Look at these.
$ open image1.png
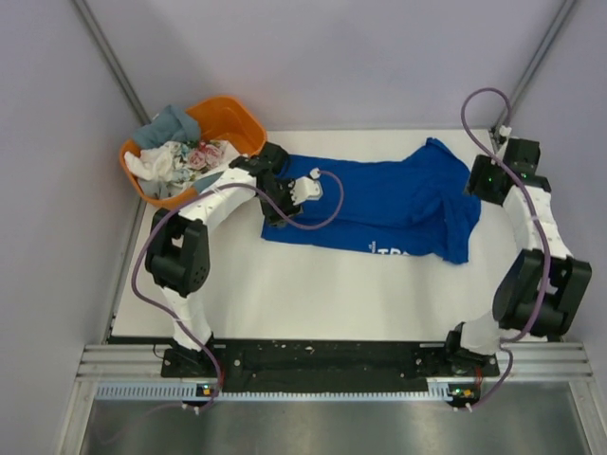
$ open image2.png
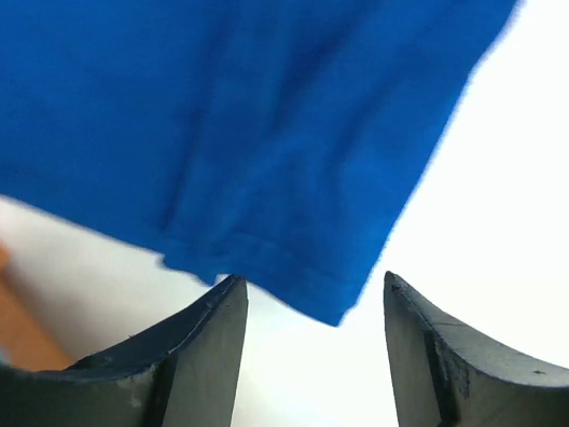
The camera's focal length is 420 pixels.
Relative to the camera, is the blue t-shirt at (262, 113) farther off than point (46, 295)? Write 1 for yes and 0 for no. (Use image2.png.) 0
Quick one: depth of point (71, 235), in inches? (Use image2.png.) Around 9.5 in
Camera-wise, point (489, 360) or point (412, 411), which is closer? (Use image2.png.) Point (489, 360)
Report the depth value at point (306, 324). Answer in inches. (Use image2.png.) Around 9.6 in
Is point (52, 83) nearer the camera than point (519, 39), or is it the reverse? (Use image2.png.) Point (519, 39)
